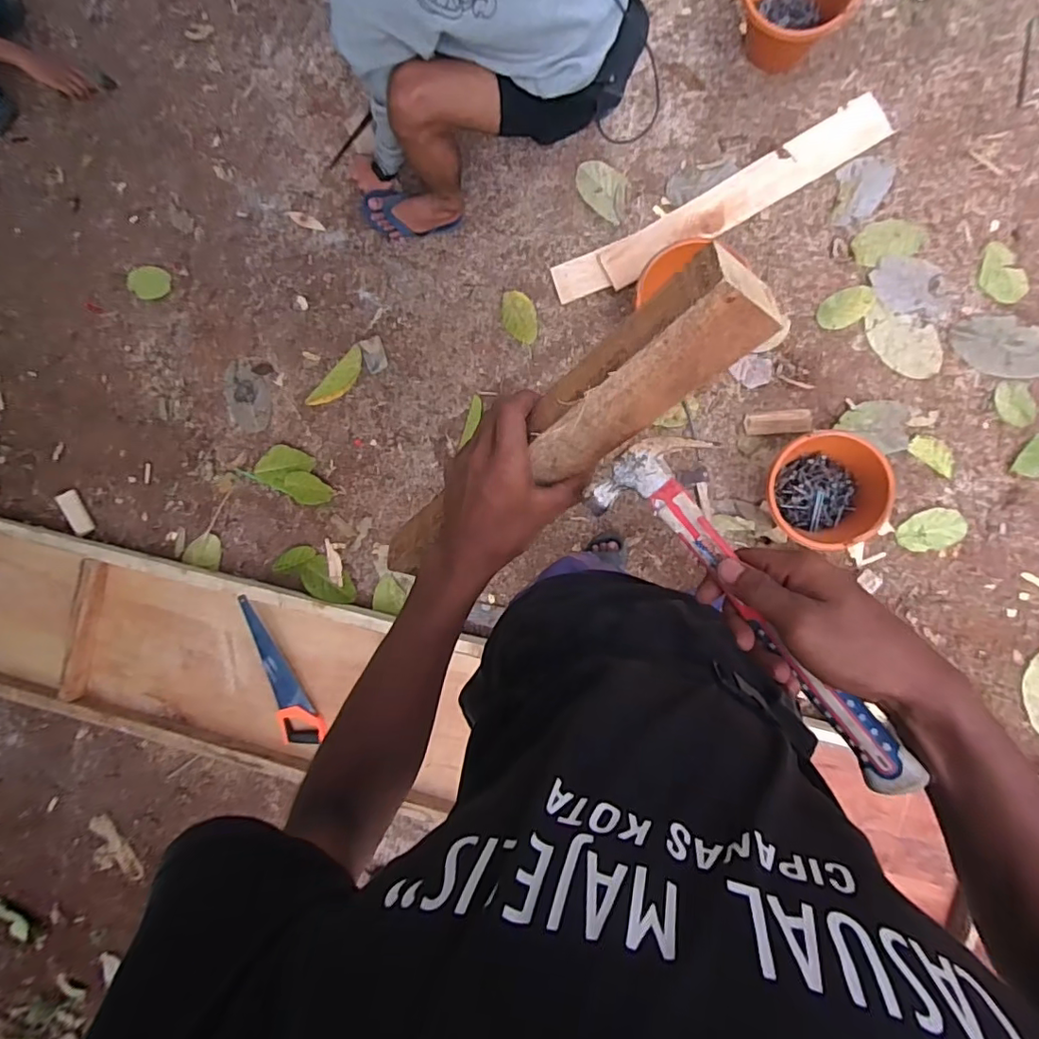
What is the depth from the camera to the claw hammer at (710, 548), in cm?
36.5
